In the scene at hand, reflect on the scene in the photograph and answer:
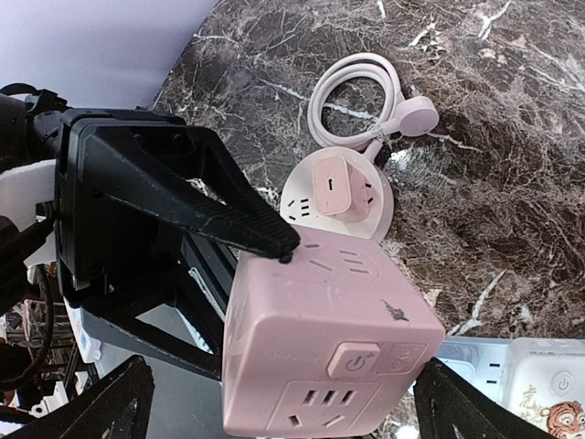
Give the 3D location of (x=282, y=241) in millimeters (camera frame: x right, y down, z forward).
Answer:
(0, 7, 95)

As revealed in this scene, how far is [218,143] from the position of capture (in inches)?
5.07

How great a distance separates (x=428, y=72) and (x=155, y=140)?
25.5 centimetres

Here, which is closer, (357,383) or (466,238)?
(357,383)

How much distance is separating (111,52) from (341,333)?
63.7cm

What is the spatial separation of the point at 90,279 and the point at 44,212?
0.037m

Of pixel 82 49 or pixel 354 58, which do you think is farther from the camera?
pixel 82 49

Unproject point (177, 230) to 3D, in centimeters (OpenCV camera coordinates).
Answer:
(-5.8, 0.6, 16.4)

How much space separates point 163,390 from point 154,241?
1.246 feet

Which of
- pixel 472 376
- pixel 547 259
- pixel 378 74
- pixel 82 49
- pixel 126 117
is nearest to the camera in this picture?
pixel 126 117

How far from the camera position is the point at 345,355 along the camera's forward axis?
0.075 metres

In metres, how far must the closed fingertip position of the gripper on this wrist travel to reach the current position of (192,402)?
0.362

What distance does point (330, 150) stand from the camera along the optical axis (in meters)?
0.270

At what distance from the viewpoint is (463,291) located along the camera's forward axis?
0.214m

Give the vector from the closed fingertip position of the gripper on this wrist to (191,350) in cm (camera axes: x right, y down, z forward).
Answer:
(-4.0, 0.4, 3.0)

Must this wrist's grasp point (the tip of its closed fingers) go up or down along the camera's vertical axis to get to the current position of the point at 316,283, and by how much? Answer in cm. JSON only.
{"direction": "up", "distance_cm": 3.4}

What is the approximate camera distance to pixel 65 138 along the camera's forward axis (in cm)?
10.2

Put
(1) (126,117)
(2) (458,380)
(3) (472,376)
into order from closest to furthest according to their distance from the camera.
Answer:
1. (2) (458,380)
2. (1) (126,117)
3. (3) (472,376)

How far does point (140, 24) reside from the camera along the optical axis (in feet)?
1.548

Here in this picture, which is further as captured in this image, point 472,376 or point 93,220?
point 472,376

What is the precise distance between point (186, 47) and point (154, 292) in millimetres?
538

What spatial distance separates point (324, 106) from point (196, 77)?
276mm

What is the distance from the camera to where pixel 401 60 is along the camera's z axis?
269mm

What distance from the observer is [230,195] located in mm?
116

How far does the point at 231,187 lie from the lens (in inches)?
4.53

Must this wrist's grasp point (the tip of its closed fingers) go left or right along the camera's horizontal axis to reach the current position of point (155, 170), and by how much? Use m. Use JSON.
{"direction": "left", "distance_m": 0.041}

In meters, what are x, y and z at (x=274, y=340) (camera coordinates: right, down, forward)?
(-0.002, 0.029, 0.073)
